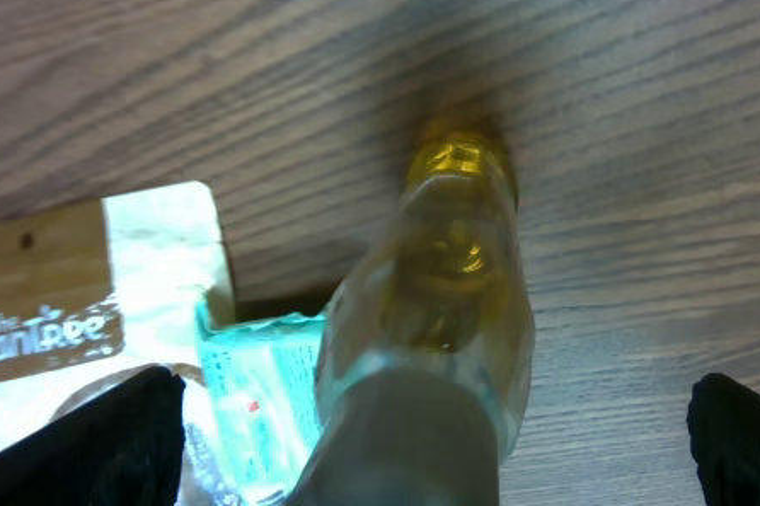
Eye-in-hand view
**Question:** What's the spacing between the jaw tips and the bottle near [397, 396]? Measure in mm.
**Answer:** 13

